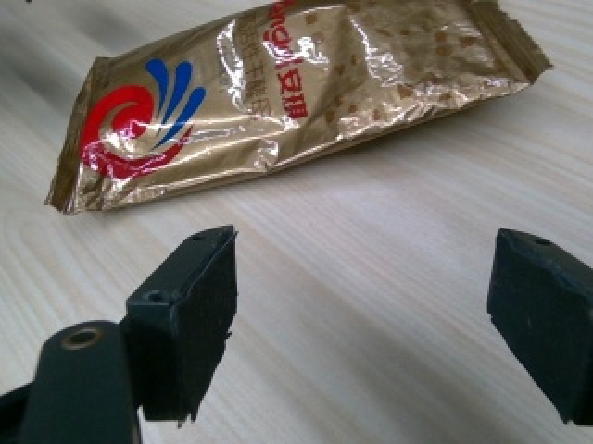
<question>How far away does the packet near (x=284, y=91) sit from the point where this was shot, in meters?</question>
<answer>0.164 m</answer>
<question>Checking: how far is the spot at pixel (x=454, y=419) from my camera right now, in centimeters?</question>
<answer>11.4 cm</answer>
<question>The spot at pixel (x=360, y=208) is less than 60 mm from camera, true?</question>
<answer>no</answer>
